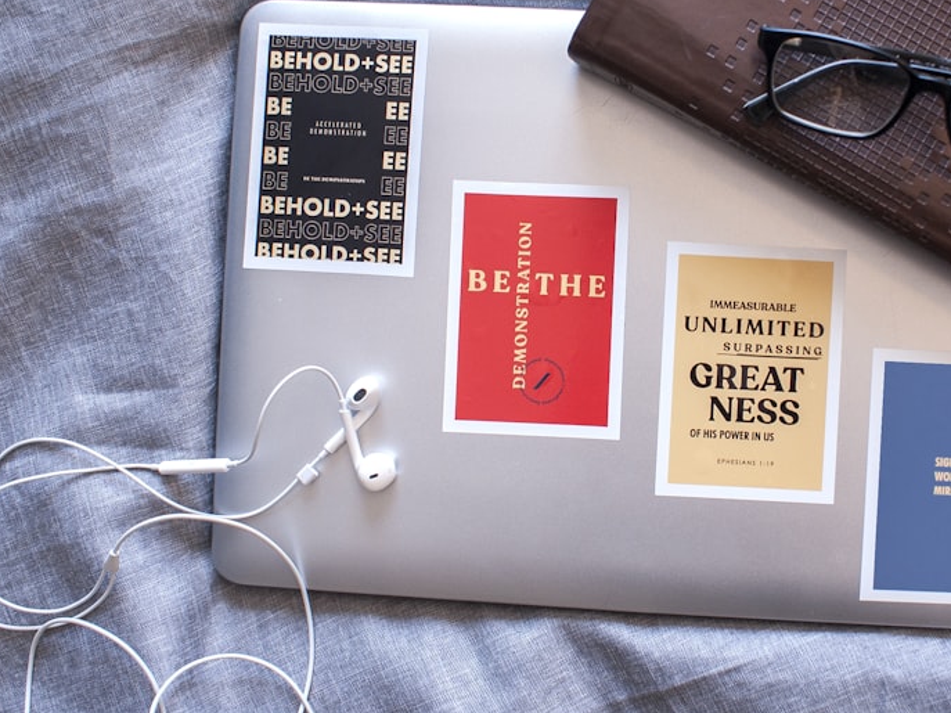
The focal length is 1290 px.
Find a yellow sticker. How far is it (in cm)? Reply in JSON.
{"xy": [750, 374], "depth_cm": 53.4}
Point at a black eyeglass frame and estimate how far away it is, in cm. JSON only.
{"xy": [918, 82], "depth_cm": 49.9}
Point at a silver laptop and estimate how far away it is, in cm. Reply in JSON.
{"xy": [602, 355], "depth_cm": 53.3}
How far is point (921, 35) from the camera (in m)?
0.514
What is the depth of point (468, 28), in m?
0.536
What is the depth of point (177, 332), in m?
0.554
